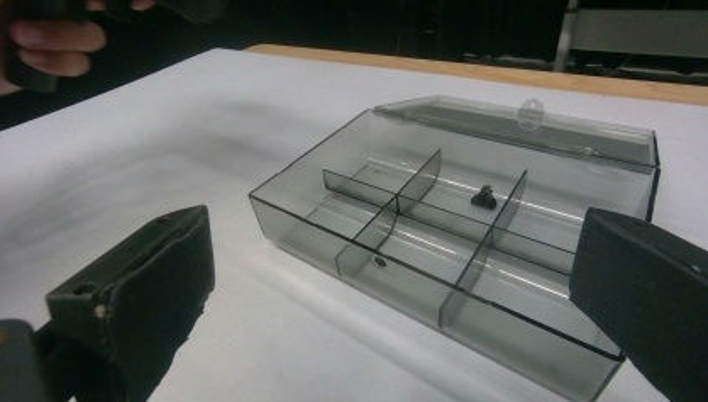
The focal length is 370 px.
How far is the box at (519, 328) from me, looking through this camera? 13.6cm
How far is pixel (690, 67) from me, looking through this camera? 167.1cm
How far is pixel (539, 136) from me, looking through this camera? 29.4cm
How far is pixel (293, 306) from me, looking through this camera? 20.1cm
How far is pixel (75, 240) from me, looking through this camera? 26.9cm
How far is pixel (412, 340) from me, looking through this camera? 17.7cm
how far away is the box at (519, 328) from pixel (412, 340) 5.7cm
